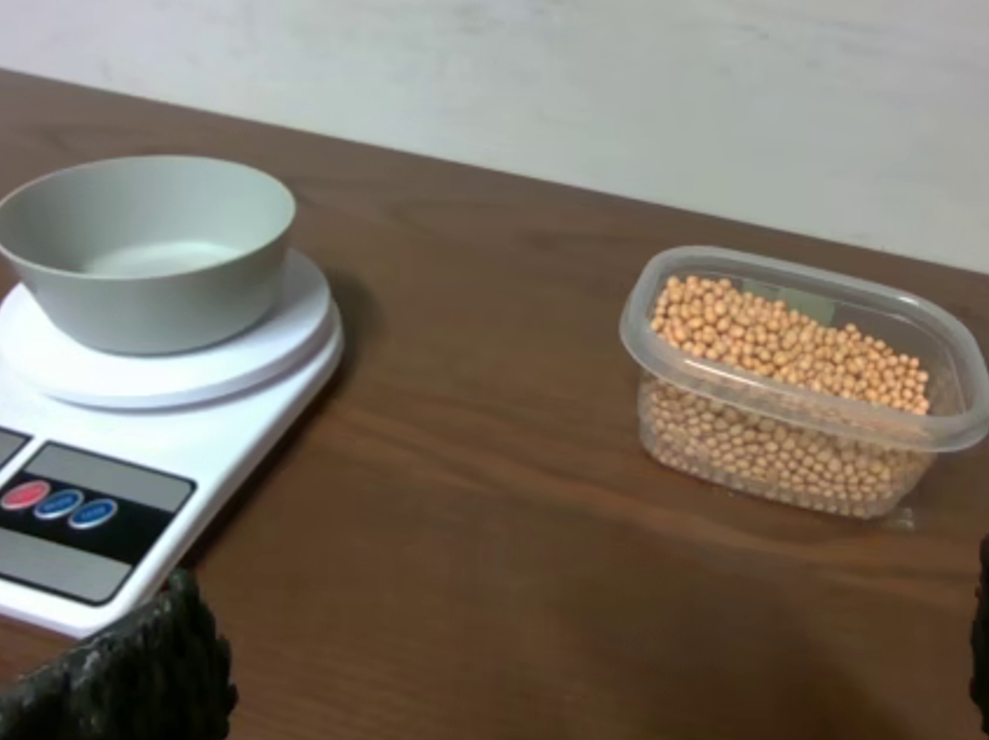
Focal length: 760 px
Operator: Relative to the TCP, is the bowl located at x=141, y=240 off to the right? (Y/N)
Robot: N
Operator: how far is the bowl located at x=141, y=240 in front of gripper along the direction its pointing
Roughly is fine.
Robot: Looking down the gripper's axis, the fingertips are behind the bowl located at x=141, y=240 by 0.30 m.
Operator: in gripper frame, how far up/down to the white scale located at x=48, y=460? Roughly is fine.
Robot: The up/down offset of the white scale located at x=48, y=460 from the tool axis, in the tool frame, is 0.08 m down.
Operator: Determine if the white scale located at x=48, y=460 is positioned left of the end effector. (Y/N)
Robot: Y
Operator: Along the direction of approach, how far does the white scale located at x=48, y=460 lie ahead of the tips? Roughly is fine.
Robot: In the gripper's forward direction, the gap from the tips to the white scale located at x=48, y=460 measures 0.18 m.
